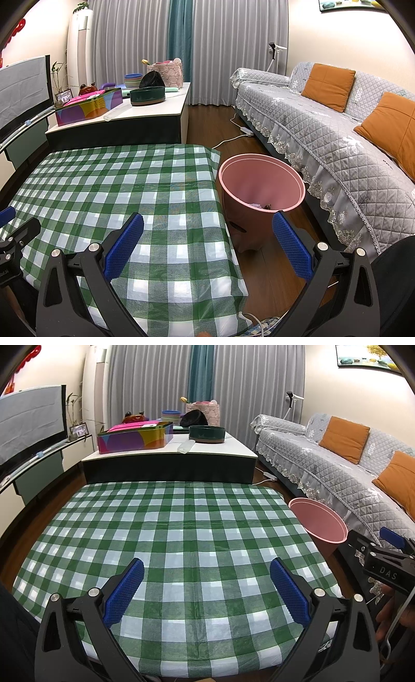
From the pink bin @ (262,182), how far is the sofa @ (337,125)? Give it in inches. Leave out the unit.
16.5
From the camera, how far is the sofa @ (337,125)? Give it in inches. Leave out the unit.
18.7
What is the depth value of the surface at (207,283)? Give it in inches. Leave out the unit.
6.8
The surface at (75,178) vs the pink bin @ (262,182): is the first one farther from the camera? (Y/N)
N
What's the camera's distance to the surface at (270,175)? Give it in inches. Leave out the unit.
20.4
